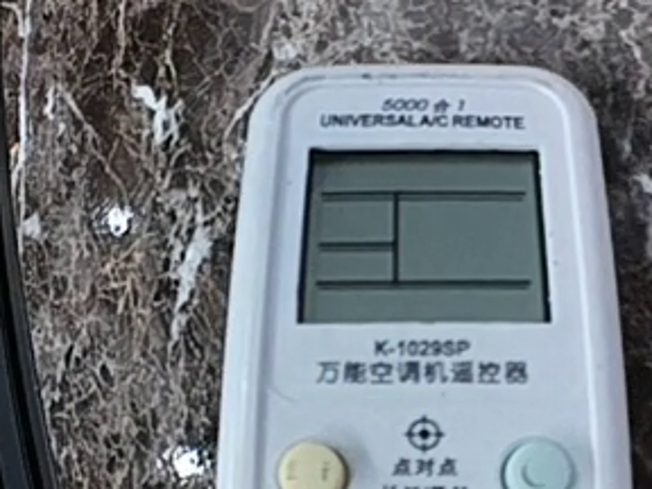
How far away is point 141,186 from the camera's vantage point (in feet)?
0.645

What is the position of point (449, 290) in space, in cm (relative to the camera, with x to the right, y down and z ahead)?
(1.5, 0.6, 9.2)

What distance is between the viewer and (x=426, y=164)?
10.1 cm

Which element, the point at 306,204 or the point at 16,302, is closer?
the point at 306,204

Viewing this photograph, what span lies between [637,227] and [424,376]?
0.041 meters

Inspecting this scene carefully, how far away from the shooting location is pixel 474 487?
0.081 meters

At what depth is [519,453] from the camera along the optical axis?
8.2 centimetres

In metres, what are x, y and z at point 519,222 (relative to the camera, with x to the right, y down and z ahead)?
(0.024, -0.003, 0.095)

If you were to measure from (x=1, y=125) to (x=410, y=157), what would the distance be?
8.84 inches

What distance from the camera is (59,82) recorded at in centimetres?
24.5

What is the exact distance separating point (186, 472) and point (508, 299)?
102 mm

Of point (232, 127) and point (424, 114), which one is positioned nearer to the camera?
point (424, 114)

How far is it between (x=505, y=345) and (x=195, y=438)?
97 mm

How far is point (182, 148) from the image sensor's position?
18.6 centimetres

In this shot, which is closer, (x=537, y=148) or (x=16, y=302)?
(x=537, y=148)

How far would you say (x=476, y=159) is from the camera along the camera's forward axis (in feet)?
0.328

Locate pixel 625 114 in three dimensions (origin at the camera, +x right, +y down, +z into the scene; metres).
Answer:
(0.044, -0.020, 0.109)

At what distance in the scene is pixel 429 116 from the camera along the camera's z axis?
10.3 cm

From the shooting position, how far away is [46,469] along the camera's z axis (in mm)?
215

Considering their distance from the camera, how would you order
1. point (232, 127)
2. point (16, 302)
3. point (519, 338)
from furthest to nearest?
1. point (16, 302)
2. point (232, 127)
3. point (519, 338)

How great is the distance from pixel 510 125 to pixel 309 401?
4.5cm

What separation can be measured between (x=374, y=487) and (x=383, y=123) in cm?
4.8

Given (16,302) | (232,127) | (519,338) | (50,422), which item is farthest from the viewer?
(16,302)
